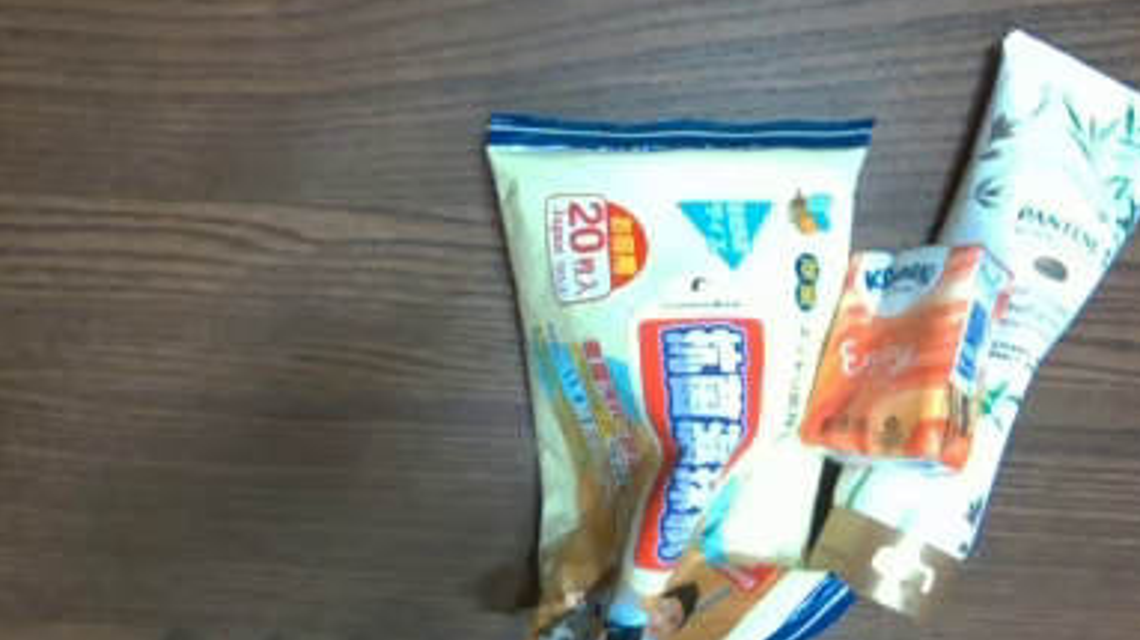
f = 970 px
How wide must the gripper open to fit around the orange packet @ (891, 409)?
Answer:
0.050 m
What is the distance between the snack pouch @ (674, 215) and the white Pantene tube @ (1078, 144), measured point to point?
Answer:
0.150 m
What does the orange packet @ (891, 409) measure lengthwise?
Answer:
0.081 m
Estimate depth: the snack pouch @ (674, 215).
Answer:
0.328 m
